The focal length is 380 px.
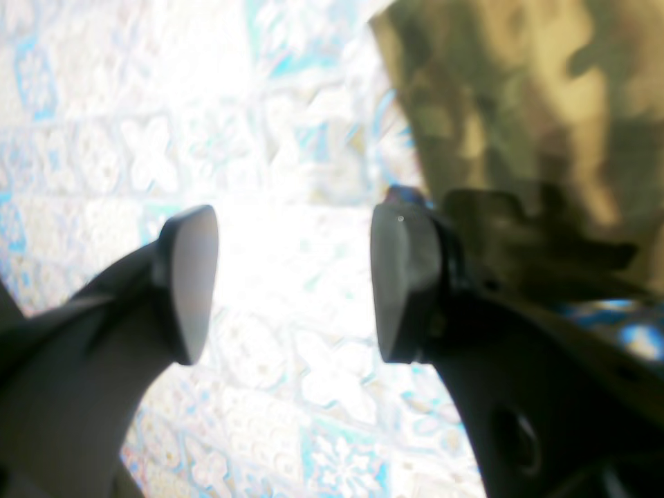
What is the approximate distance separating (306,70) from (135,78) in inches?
7.15

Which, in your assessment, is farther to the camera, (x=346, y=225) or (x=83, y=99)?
(x=83, y=99)

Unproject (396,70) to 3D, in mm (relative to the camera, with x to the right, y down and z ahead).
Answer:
(35, -99, 211)

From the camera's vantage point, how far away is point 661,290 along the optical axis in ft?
0.601

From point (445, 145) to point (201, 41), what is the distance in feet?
0.646

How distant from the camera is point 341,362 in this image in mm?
285

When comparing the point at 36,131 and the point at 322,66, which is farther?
the point at 36,131

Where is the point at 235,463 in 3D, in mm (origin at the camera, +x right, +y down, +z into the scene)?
(-104, 231, 395)

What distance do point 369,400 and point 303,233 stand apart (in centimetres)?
13.3

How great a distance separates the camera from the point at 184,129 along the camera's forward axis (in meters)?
0.305

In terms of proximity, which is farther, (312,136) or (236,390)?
(236,390)

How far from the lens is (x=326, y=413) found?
305 millimetres

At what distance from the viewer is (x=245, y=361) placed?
1.111 feet

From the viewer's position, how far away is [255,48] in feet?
0.830

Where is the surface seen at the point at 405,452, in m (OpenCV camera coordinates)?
(0.053, 0.148, 0.276)

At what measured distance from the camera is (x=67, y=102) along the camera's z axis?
388 mm

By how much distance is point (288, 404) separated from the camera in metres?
0.326

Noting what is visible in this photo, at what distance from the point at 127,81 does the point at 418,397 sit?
1.171ft

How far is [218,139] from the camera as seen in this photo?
0.945 feet

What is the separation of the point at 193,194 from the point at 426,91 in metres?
0.206

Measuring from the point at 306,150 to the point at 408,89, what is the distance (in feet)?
0.248
